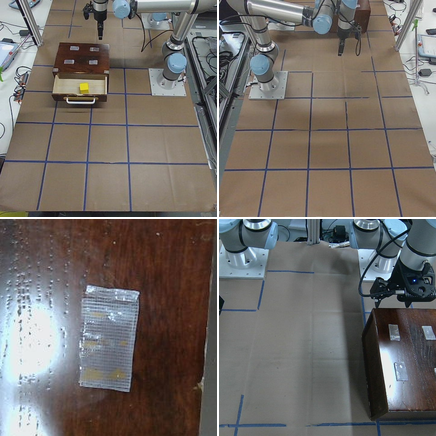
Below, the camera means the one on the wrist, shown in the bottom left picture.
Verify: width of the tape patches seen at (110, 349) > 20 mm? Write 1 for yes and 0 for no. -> 1
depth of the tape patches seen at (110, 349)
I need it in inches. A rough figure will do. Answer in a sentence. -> The distance between the lens and the tape patches seen at (110, 349) is 9 in.
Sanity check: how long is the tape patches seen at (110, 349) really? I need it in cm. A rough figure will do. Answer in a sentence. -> The longest side of the tape patches seen at (110, 349) is approximately 6 cm.
